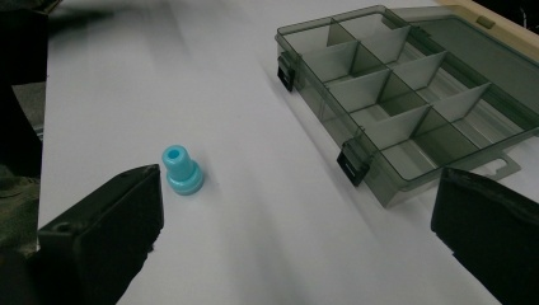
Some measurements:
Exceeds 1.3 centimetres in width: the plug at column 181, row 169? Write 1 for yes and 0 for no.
1

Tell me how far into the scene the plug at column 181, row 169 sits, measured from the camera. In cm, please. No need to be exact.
19

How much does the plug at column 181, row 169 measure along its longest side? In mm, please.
40

